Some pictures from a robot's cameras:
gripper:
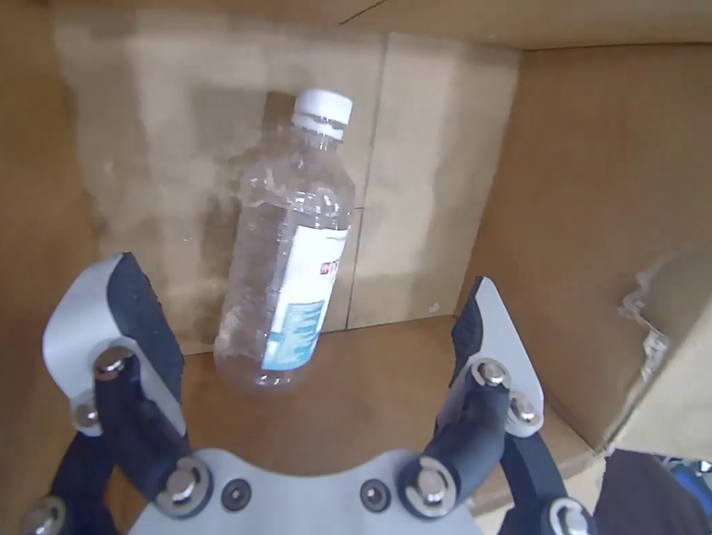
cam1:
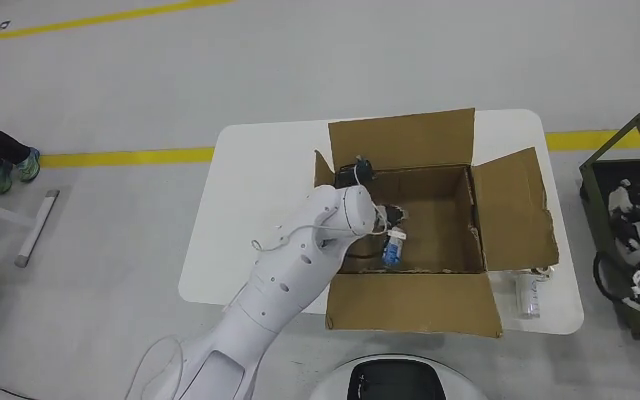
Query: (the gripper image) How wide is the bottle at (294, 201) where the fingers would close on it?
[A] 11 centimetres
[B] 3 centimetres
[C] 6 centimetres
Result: [C] 6 centimetres
